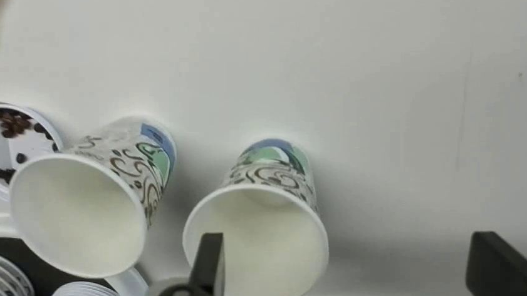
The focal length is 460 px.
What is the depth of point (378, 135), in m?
0.351
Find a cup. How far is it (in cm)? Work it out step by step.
Pixel: (88, 189)
Edges: (57, 268), (111, 123)
Size in pixels = √((111 − 57)² + (268 − 123)²) = 155 px
Real size ≈ 10.8 cm
Distance = focal length × real size ÷ size in pixels = 460 × 10.8 ÷ 155 = 32.1 cm
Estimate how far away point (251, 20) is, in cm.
32.3
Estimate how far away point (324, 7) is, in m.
0.313
